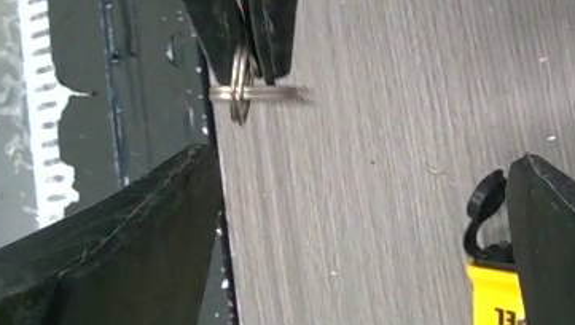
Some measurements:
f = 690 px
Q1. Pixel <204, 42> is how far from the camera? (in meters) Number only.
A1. 0.131

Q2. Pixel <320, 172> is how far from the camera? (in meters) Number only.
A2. 0.347

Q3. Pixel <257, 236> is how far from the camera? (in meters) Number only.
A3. 0.366

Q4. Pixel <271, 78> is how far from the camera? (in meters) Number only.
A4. 0.148

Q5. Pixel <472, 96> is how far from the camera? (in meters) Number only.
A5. 0.307

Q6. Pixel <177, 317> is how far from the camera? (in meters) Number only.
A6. 0.128

